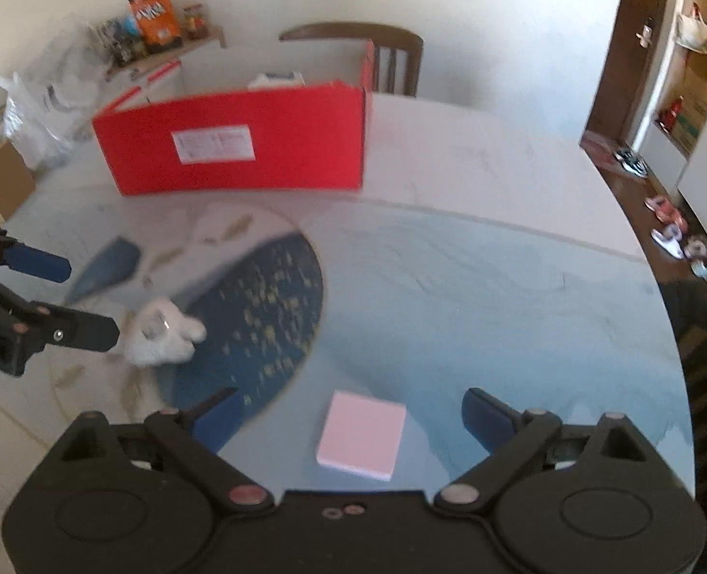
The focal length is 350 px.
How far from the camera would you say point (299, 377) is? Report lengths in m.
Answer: 0.218 metres
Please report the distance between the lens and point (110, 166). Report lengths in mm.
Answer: 317 millimetres
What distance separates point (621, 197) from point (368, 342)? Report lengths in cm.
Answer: 233.4 centimetres
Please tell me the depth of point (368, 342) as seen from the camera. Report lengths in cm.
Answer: 23.5 centimetres
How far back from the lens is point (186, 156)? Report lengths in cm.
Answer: 31.2 centimetres
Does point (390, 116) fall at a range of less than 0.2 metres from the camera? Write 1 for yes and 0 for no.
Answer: 0
